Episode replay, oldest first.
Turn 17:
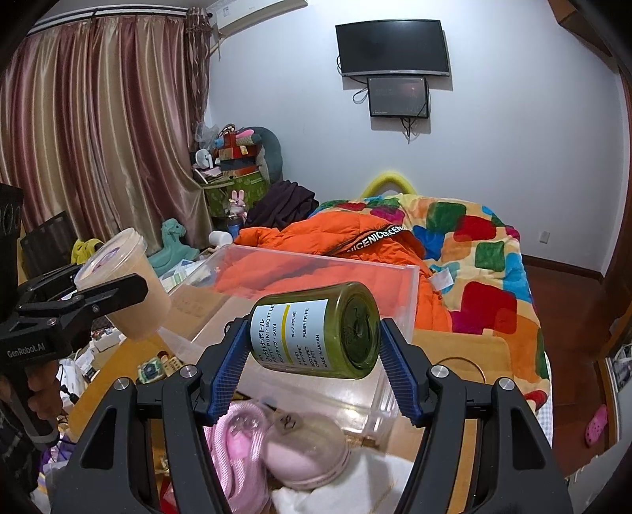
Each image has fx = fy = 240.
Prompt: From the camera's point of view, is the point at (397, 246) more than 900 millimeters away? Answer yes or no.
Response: no

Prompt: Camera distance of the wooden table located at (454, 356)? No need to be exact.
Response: Roughly 223 millimeters.

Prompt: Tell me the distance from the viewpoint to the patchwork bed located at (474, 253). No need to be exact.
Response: It's roughly 588 millimeters from the lens.

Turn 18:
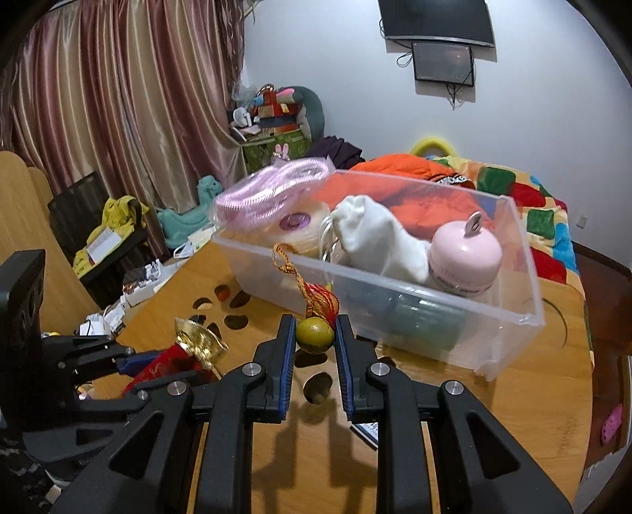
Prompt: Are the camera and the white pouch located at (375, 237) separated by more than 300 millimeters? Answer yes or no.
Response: no

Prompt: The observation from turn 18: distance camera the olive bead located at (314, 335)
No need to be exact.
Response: 106 millimeters or so.

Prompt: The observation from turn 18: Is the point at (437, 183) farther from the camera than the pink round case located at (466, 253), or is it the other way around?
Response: The point at (437, 183) is the farther one.

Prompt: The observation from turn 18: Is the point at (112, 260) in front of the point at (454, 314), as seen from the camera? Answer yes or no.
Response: no

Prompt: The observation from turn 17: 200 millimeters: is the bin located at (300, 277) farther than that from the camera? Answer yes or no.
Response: yes

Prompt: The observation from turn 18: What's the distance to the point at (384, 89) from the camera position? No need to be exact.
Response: I'd estimate 1332 millimeters.

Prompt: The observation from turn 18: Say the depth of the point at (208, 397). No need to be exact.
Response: 67 millimeters, roughly.

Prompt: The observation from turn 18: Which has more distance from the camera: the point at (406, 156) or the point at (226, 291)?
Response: The point at (406, 156), I'd say.

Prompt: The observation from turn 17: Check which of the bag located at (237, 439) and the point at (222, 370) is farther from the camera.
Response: The bag located at (237, 439) sits farther back.

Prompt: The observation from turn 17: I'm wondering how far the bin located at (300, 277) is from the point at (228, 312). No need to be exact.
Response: I'd say 116 millimeters.

